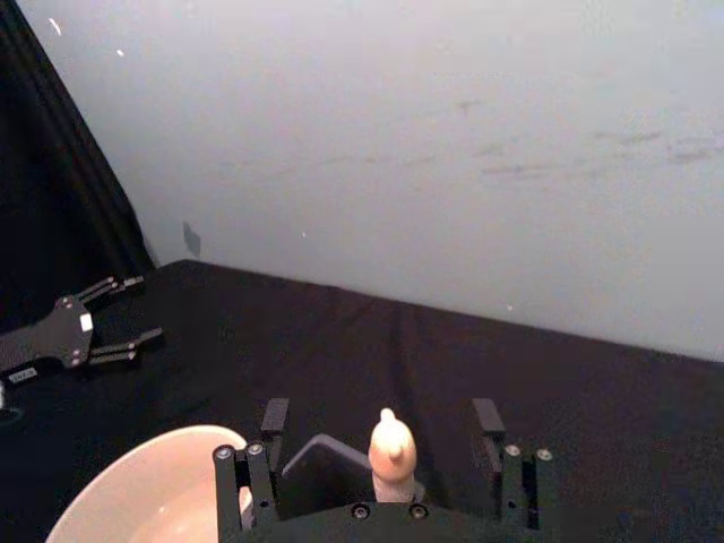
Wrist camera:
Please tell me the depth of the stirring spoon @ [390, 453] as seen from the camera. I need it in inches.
5.9
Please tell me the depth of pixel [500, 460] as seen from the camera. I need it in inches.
5.4
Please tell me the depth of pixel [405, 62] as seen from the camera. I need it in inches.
15.5
